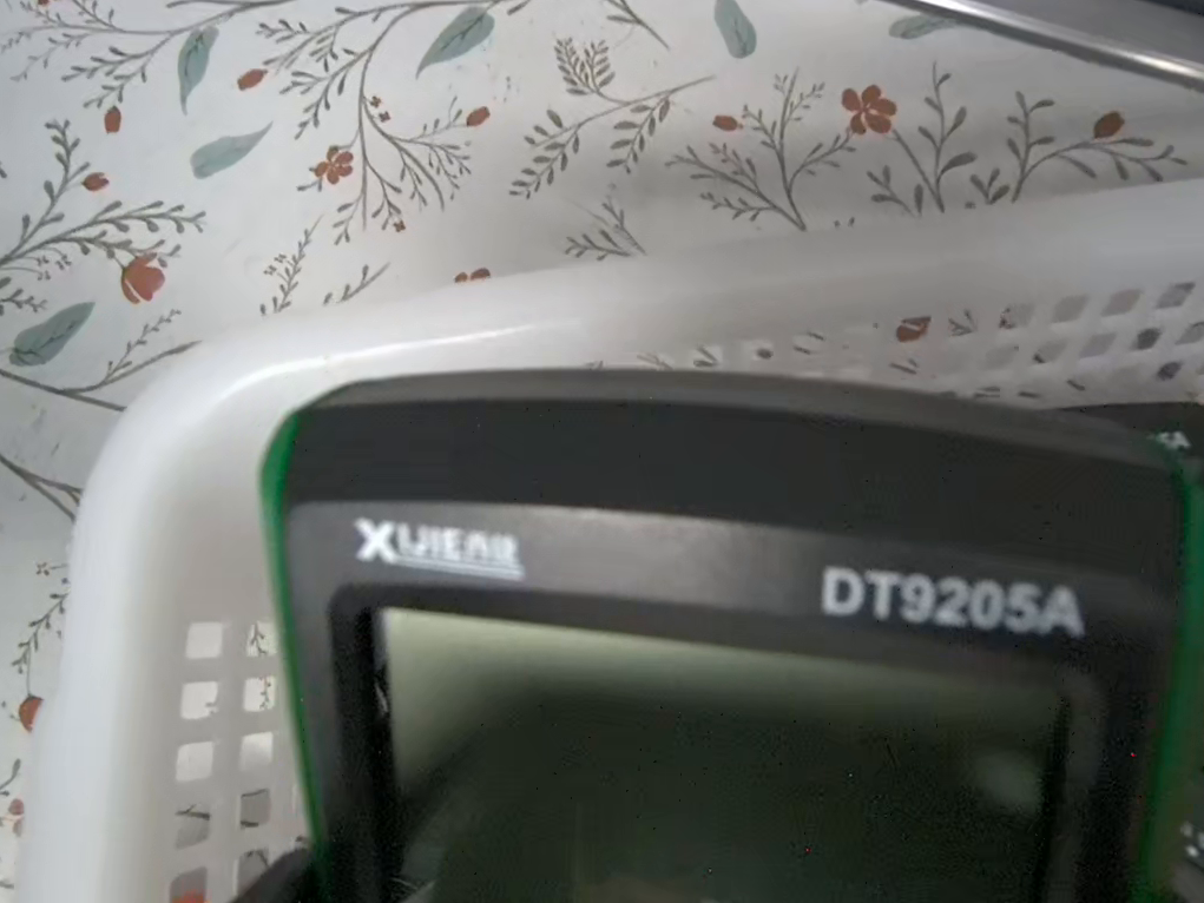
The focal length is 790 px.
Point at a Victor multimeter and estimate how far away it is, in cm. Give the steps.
Location: (745, 668)
Endpoints: (303, 766), (1160, 766)
Apparent size = 1160 - 303 = 857 px
True size: about 8.0 cm
Depth = focal length * true size / apparent size = 790 * 8.0 / 857 = 7.4 cm
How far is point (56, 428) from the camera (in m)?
0.266
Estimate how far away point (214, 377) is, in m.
0.155
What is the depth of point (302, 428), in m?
0.075
